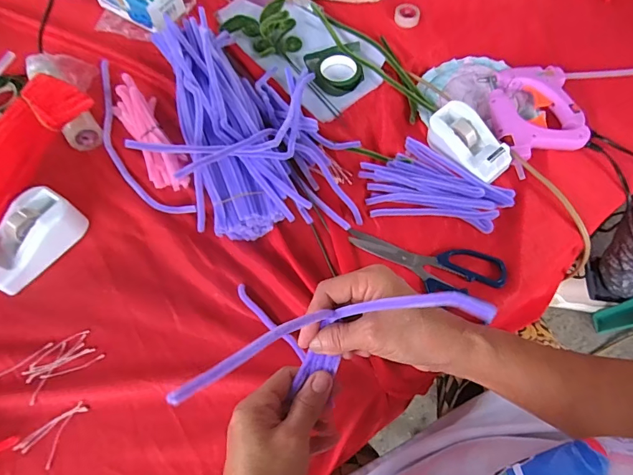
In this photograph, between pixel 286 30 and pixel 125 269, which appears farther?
pixel 286 30

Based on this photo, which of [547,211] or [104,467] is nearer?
[104,467]

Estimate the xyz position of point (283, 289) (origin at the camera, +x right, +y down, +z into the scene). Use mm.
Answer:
(-33, 54, 440)

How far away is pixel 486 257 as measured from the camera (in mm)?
441

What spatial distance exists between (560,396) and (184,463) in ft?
1.03

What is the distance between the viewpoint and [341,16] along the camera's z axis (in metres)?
0.63

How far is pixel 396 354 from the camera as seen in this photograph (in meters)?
0.29

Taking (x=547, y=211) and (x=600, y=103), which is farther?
(x=600, y=103)

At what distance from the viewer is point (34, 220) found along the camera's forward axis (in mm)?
435

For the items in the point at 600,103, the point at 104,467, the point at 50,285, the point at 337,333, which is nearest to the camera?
the point at 337,333

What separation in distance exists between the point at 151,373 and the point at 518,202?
43.2 cm

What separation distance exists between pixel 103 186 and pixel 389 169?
32.9 cm

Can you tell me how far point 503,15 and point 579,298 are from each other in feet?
2.09

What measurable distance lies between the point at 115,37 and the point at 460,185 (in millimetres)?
522

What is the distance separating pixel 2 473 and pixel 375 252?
39.0 centimetres

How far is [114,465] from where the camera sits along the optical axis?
380 mm

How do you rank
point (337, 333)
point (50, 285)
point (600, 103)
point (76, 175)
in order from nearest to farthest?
point (337, 333), point (50, 285), point (76, 175), point (600, 103)

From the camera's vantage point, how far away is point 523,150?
1.632ft

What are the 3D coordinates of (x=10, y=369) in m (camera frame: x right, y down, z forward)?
(-0.290, 0.126, 0.424)

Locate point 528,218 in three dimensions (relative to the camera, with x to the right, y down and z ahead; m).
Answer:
(0.244, -0.022, 0.461)

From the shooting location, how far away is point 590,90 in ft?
1.84

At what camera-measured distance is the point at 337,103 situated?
54.4 centimetres

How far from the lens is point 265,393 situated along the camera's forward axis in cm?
30.8
